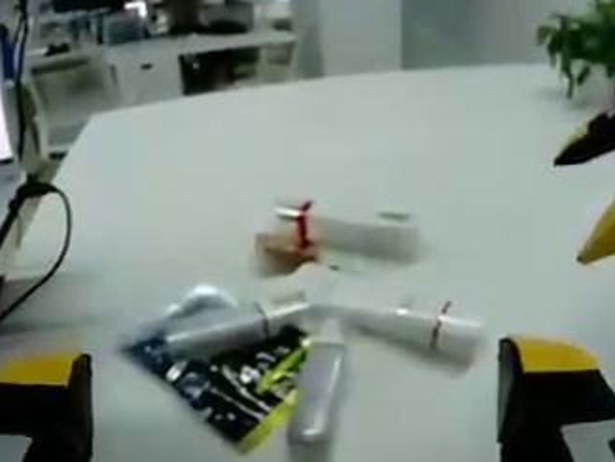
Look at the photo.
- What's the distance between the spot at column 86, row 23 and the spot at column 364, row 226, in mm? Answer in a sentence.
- A string stretched from the spot at column 86, row 23 to the spot at column 364, row 226 would measure 5718 mm.
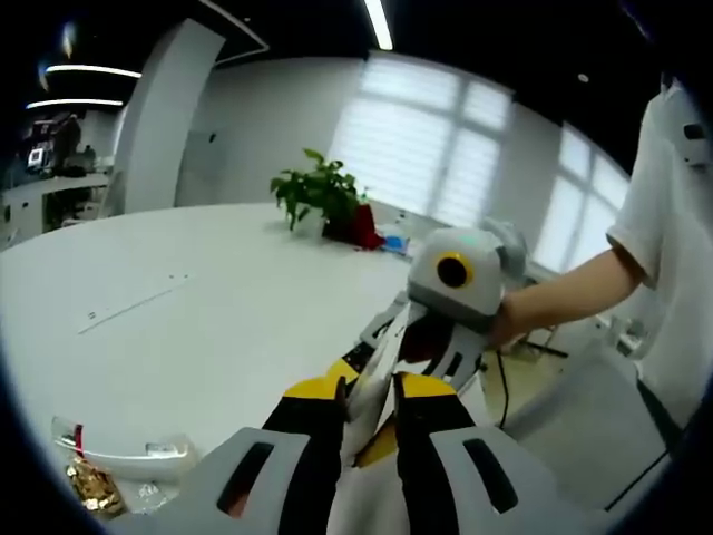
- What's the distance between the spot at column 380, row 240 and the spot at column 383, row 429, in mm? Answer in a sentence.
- A string stretched from the spot at column 380, row 240 to the spot at column 383, row 429 would measure 981 mm.
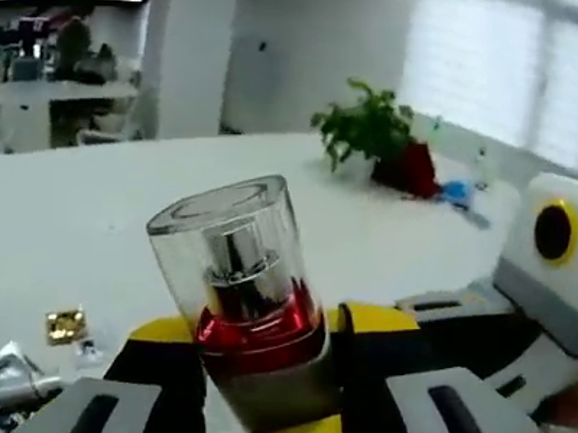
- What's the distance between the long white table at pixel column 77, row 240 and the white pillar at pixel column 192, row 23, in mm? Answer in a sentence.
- A string stretched from the long white table at pixel column 77, row 240 to the white pillar at pixel column 192, row 23 would measure 2696 mm.
